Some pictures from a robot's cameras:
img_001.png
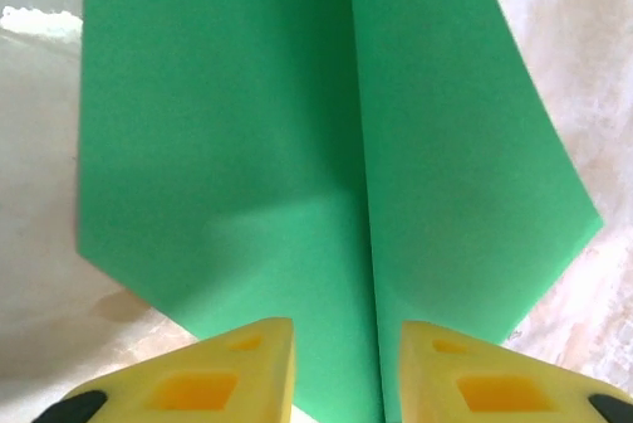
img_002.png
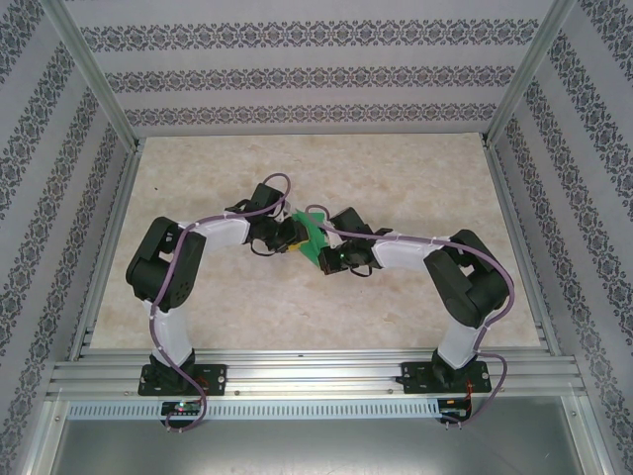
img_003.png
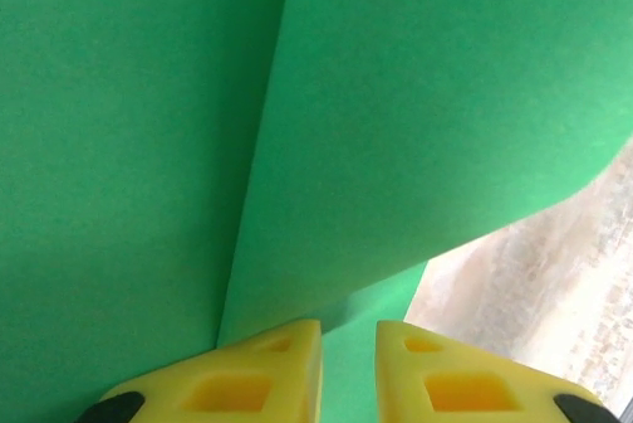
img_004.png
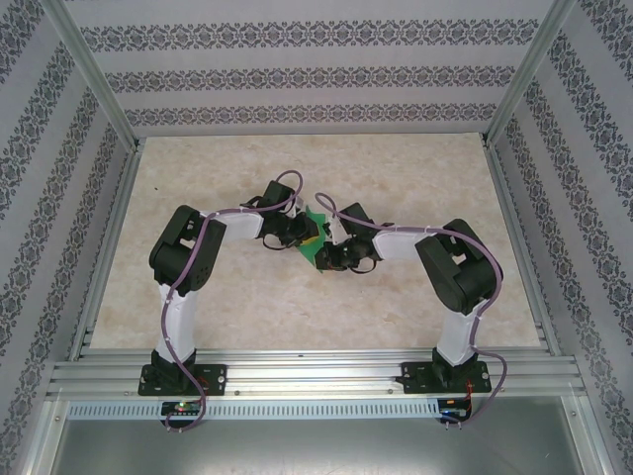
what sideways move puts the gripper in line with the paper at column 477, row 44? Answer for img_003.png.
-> 1.8 centimetres right.
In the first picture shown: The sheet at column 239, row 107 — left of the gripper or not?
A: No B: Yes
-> B: Yes
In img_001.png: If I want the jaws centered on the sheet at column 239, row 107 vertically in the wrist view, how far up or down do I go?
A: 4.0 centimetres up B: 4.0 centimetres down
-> A: 4.0 centimetres up
